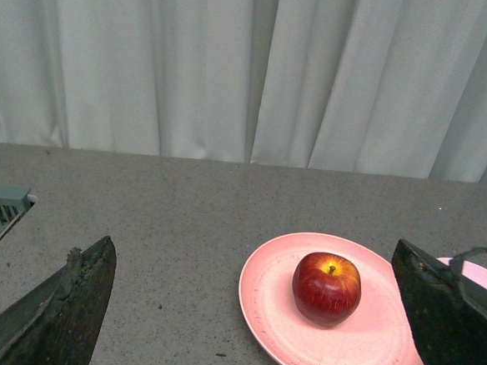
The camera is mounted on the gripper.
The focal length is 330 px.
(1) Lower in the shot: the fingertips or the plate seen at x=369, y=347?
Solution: the plate seen at x=369, y=347
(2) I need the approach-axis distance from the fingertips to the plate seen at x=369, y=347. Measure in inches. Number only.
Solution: 6.1
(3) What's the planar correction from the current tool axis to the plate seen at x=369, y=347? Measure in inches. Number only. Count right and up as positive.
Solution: 6.3, -10.9
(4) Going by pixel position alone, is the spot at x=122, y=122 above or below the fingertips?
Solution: above
